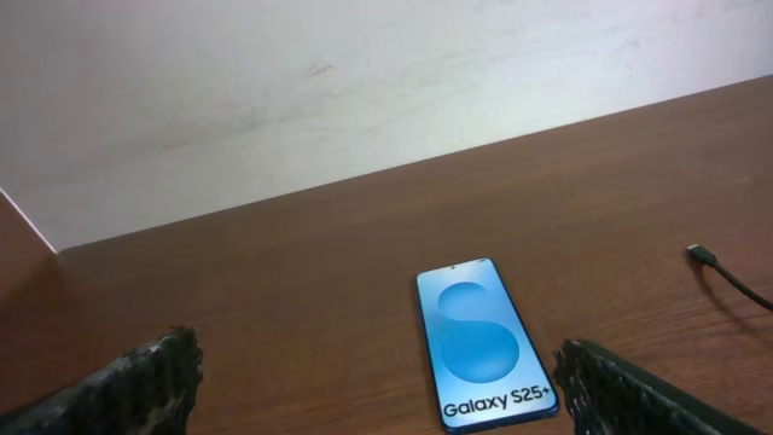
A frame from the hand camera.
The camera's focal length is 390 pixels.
how far do I still have to push forward to be even with the phone @ column 495, row 390
=> About 11.0 cm
What planar move lines the claw up with the phone @ column 495, row 390, no forward motion?
=> Right: 7.2 cm and down: 14.2 cm
